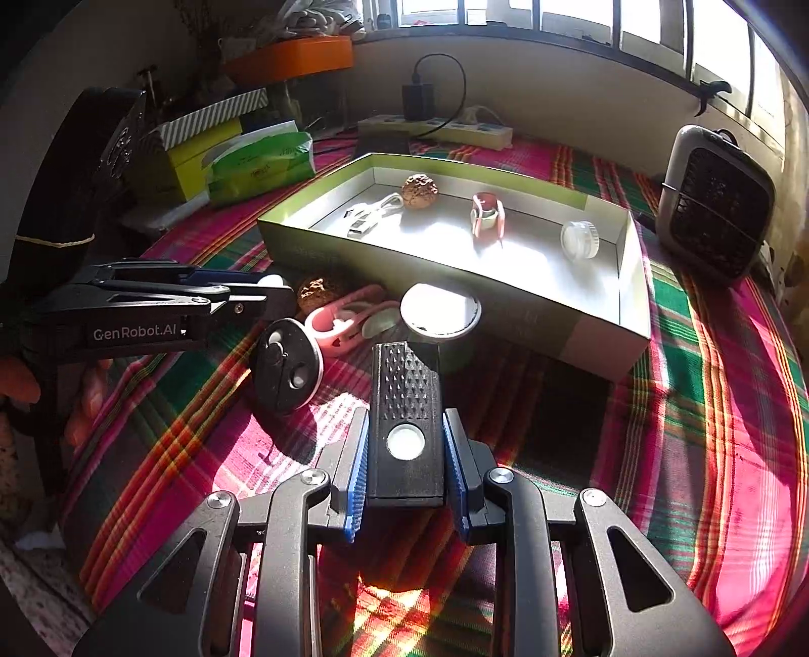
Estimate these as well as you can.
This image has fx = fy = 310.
Planning a pinch grasp on the black flashlight: how wide is it (mm)? Answer in a sentence.

The black flashlight is approximately 26 mm in width.

How far back from the lens is the black flashlight (mm)? Answer in a sentence.

The camera depth at the black flashlight is 105 mm.

